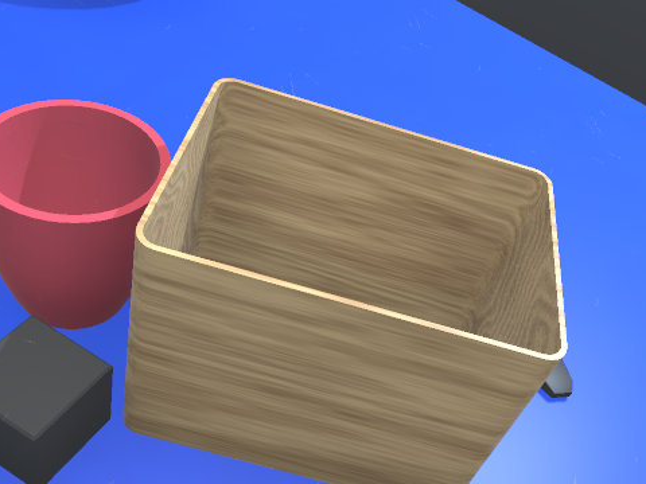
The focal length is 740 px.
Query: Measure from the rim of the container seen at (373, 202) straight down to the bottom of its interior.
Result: 97mm
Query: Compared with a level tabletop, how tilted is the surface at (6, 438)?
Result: 90 deg
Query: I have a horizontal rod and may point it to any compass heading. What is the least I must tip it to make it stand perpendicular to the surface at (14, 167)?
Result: 4 deg
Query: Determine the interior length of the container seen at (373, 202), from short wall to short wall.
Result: 128mm
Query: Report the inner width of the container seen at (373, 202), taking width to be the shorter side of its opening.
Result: 90mm
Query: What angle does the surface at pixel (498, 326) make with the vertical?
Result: 0 deg
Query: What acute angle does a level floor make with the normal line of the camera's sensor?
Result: 44 deg
